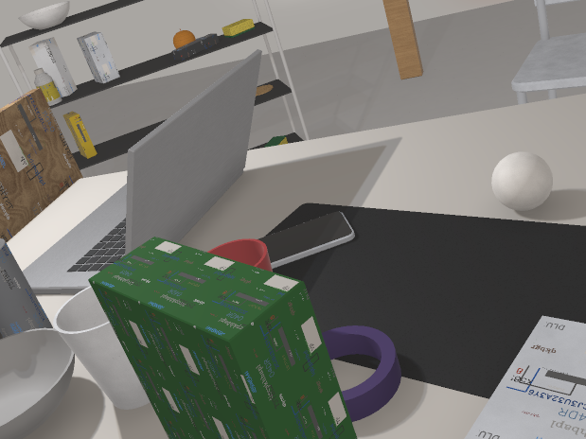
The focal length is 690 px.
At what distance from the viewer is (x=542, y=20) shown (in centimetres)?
224.8

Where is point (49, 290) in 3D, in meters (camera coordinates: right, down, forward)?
(-0.328, 0.096, 0.947)

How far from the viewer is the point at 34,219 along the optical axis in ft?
4.05

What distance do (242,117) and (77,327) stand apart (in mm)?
462

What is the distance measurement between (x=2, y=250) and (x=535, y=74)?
169.0 centimetres

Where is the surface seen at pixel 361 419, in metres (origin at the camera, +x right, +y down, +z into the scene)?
(0.057, 0.166, 0.574)

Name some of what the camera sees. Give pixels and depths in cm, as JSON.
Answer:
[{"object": "phone", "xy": [308, 238], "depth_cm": 85.8}, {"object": "ball", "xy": [522, 181], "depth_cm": 74.4}]

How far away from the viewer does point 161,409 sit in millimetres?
517

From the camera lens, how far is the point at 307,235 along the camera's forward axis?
2.844ft

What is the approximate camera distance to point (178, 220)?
0.95m

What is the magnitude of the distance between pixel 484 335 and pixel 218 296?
1.011 feet

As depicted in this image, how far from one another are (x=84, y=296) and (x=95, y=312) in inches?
0.79

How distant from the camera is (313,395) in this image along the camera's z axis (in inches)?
16.35

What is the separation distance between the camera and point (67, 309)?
2.227 feet

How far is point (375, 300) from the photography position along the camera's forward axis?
0.72 metres
